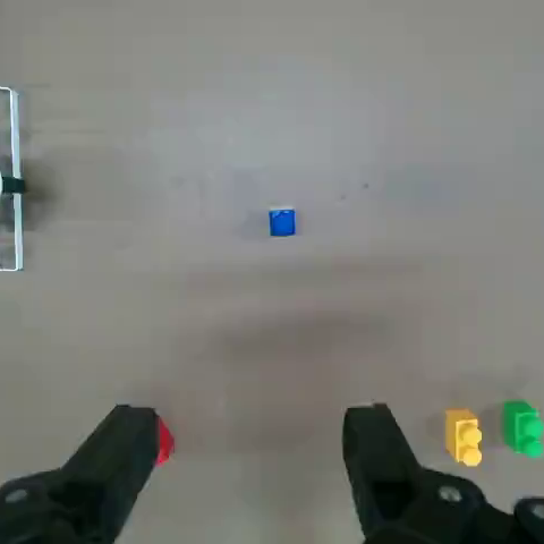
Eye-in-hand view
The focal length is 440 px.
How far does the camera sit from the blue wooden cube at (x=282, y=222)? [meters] about 0.53 m
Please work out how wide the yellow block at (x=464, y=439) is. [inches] about 2 in
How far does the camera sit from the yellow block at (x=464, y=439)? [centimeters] about 60 cm
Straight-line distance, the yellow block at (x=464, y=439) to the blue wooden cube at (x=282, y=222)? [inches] about 15 in
